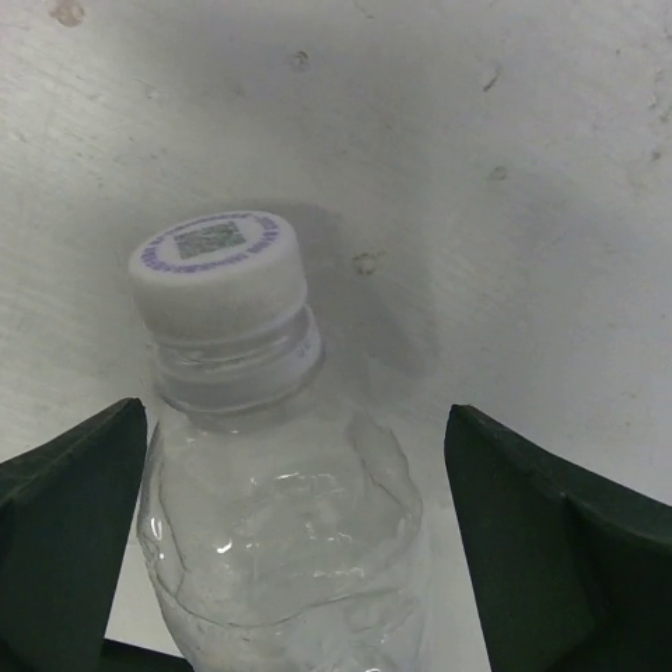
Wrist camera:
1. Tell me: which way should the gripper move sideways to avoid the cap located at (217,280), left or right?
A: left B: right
B: right
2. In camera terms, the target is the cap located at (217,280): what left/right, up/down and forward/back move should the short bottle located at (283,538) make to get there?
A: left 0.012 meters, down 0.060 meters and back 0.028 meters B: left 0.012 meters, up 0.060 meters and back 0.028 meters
B: left 0.012 meters, up 0.060 meters and back 0.028 meters
